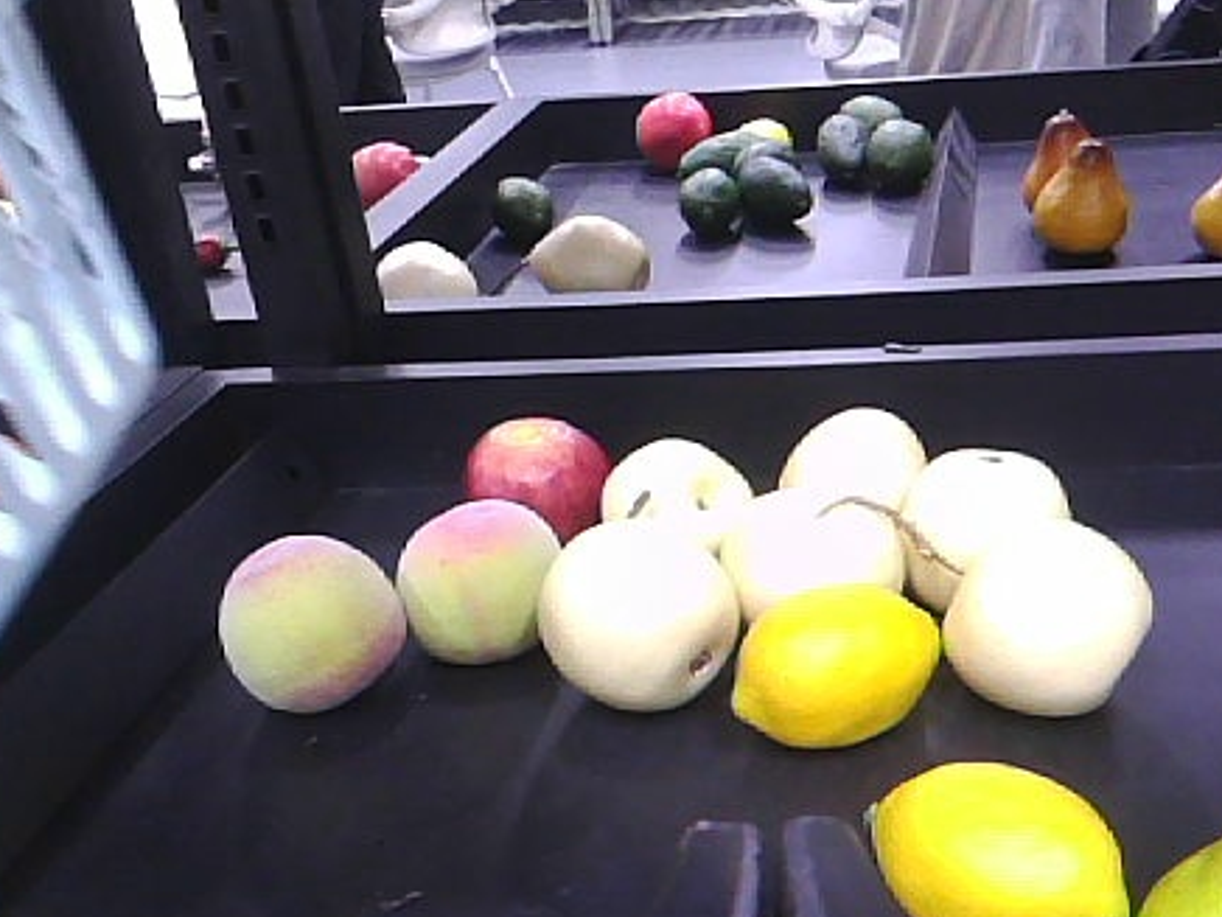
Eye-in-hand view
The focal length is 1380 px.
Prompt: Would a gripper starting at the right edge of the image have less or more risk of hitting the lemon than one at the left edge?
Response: More.

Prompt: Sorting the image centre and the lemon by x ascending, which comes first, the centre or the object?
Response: The centre.

